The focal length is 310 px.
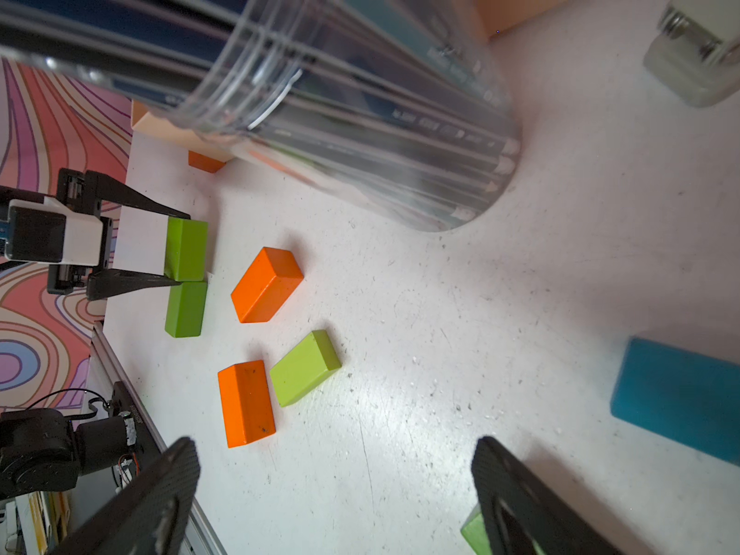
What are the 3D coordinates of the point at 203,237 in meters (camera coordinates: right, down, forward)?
(-0.181, -0.041, 0.320)

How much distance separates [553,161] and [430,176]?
0.07 m

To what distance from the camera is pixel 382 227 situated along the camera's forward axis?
0.699 feet

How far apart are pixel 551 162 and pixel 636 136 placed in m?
0.03

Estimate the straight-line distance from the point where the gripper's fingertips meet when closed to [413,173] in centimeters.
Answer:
9.6

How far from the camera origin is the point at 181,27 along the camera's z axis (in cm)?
5.3

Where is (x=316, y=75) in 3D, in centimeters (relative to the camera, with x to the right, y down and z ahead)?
(-1.3, -4.5, 7.3)

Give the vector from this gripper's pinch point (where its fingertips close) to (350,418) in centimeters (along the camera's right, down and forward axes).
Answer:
(-0.5, 4.2, 12.3)

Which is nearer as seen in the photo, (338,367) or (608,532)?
(608,532)

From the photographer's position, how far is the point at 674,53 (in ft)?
0.41

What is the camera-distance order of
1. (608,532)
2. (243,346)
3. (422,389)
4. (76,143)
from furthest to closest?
(76,143)
(243,346)
(422,389)
(608,532)

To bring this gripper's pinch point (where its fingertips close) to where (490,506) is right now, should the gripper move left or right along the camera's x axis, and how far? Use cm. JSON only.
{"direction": "right", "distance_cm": 4.2}

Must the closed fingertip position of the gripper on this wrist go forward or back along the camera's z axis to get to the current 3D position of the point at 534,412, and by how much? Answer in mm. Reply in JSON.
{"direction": "forward", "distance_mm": 63}

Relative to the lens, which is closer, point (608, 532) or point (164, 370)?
point (608, 532)

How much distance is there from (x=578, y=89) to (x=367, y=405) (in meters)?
0.20

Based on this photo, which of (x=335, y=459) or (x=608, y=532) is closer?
(x=608, y=532)

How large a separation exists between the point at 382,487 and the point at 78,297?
2.314 ft

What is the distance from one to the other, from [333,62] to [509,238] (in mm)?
127

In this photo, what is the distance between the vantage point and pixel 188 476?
0.09 m

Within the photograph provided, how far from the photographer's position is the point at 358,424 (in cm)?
21.4

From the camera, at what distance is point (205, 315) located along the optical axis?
34.2 cm

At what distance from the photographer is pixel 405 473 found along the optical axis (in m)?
0.19

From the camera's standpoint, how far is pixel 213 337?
330mm

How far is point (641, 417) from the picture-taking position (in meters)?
0.13

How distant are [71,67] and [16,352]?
780mm

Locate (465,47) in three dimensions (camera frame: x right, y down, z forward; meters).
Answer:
(0.032, -0.073, 0.109)

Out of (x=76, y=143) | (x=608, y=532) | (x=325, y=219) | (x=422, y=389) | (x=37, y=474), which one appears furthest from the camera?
(x=76, y=143)
